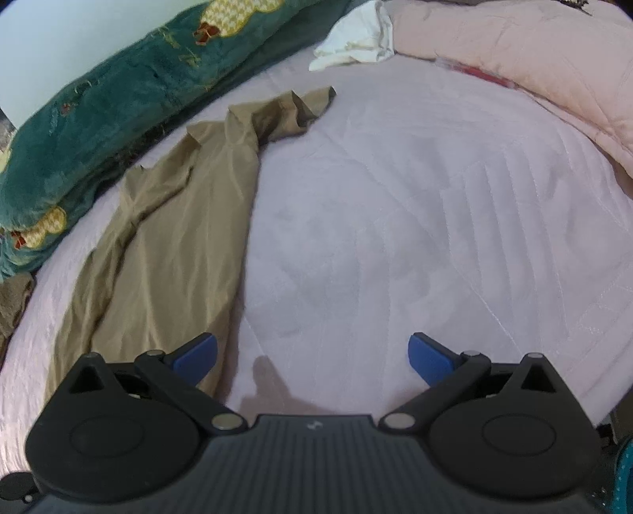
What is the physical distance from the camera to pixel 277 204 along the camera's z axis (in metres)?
0.255

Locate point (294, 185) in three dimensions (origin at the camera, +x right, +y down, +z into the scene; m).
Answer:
(-0.020, -0.074, 0.261)

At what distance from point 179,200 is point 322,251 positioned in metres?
0.246

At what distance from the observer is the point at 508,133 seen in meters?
0.190

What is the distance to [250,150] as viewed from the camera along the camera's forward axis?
305 mm

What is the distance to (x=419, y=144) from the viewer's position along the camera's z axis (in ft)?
0.740

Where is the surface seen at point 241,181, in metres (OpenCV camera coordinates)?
(-0.075, -0.086, 0.283)

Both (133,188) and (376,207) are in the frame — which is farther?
(133,188)

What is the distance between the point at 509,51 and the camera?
0.206 metres

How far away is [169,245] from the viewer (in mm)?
288

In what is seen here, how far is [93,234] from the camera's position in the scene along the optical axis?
1.642ft

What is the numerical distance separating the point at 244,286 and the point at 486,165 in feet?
0.678

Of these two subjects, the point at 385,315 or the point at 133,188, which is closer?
the point at 385,315

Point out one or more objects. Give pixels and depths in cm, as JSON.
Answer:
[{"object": "pink quilted sheet", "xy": [435, 206], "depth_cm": 18.7}, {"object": "green blanket", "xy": [118, 103], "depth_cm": 53.2}, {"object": "pink quilt", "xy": [514, 59], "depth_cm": 20.2}, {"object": "white cloth", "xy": [356, 35], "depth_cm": 40.9}]

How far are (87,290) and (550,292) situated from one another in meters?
0.491

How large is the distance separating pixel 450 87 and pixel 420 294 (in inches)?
10.50

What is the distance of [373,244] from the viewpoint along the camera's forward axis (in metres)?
0.191

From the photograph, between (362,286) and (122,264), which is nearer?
(362,286)
